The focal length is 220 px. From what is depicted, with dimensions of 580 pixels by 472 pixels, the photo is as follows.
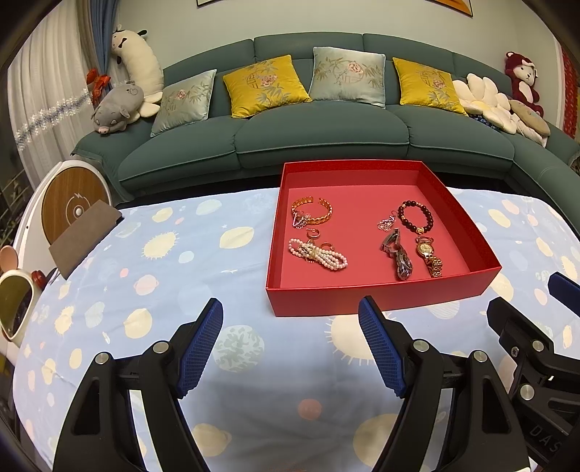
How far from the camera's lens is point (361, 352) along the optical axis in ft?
0.57

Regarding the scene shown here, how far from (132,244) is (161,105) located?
49.11 inches

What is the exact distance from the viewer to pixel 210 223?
337 millimetres

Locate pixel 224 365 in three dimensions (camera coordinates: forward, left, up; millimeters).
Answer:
(179, 62, -111)

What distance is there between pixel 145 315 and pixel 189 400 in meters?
0.12

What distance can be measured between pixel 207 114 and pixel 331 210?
1.23m

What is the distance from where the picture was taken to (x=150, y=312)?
22.4 centimetres

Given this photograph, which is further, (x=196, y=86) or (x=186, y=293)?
(x=196, y=86)

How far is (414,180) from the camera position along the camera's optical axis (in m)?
0.35

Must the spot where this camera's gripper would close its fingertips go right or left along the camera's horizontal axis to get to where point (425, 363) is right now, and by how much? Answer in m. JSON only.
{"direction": "right", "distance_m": 0.047}

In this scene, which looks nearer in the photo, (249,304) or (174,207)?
(249,304)

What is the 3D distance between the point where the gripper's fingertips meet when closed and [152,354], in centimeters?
8.4

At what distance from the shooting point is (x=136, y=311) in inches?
8.89

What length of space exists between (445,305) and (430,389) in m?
0.19

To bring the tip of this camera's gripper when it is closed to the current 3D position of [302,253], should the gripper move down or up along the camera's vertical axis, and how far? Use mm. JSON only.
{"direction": "up", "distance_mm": 24}

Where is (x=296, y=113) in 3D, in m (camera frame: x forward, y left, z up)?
(0.861, -0.023, 0.567)

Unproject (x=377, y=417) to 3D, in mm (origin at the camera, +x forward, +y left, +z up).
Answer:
(129, -68, -137)

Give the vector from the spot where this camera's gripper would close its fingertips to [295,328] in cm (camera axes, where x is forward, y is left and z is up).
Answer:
(7.0, -0.4, -4.4)

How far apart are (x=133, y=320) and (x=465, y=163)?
120.4 centimetres

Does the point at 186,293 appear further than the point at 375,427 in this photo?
Yes

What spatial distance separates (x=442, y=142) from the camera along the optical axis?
70.5 centimetres

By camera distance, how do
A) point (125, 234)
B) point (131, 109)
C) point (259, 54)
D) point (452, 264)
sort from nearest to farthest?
point (452, 264), point (125, 234), point (131, 109), point (259, 54)

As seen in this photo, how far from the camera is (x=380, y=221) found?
29.6 cm

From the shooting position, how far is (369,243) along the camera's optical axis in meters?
0.27

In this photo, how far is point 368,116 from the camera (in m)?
0.79

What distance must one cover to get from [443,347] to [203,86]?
147.0 cm

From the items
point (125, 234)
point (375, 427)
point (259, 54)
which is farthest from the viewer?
point (259, 54)
